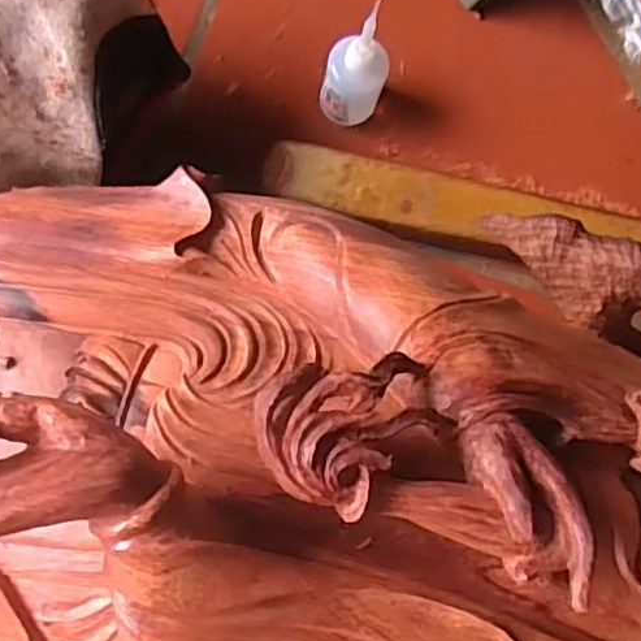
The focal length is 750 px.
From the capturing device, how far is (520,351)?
20.3 centimetres

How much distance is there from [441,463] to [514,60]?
0.380 m

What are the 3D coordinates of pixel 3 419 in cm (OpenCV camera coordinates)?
(-6.5, 2.0, 15.1)

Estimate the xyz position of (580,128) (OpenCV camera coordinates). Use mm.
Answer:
(170, -126, 496)

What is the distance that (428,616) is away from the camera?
181 millimetres

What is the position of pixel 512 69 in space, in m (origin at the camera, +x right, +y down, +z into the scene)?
(0.127, -0.165, 0.499)

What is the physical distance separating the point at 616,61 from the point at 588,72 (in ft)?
0.064

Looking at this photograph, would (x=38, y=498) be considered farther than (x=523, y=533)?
No

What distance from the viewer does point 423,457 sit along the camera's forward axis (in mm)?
196

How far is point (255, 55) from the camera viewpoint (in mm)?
485

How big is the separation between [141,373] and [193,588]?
0.062 meters

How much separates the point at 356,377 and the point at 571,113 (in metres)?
0.390

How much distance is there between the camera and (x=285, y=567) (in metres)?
0.166

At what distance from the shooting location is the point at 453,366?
0.191m

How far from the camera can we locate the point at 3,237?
0.727 ft

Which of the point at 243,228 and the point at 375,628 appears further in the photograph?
the point at 243,228

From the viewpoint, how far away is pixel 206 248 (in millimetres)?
221

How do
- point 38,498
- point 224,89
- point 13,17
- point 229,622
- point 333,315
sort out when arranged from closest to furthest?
point 38,498
point 229,622
point 333,315
point 13,17
point 224,89

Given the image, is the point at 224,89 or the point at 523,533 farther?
the point at 224,89

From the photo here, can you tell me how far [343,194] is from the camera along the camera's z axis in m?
0.446

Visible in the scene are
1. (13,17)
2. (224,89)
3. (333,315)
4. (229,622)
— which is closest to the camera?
(229,622)

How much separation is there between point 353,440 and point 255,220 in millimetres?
86

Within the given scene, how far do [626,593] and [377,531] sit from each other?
0.075 meters
